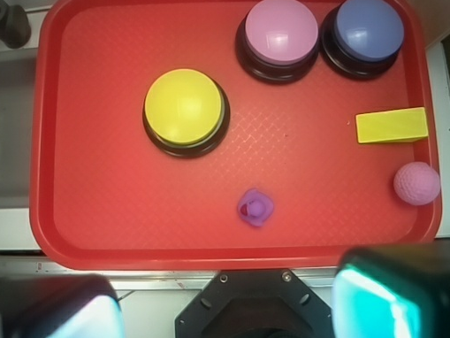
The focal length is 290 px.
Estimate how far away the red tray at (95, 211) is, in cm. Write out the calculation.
Physical span ≈ 40.5 cm
Edge pixels: (33, 126), (434, 122)
Span in the image = √((434 − 33)² + (126 − 122)²) = 401 px
Depth = focal length × physical span ÷ span in the image = 290 × 40.5 ÷ 401 = 29.3 cm
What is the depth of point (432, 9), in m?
0.281
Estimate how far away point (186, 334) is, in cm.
26.0
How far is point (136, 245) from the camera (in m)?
0.287
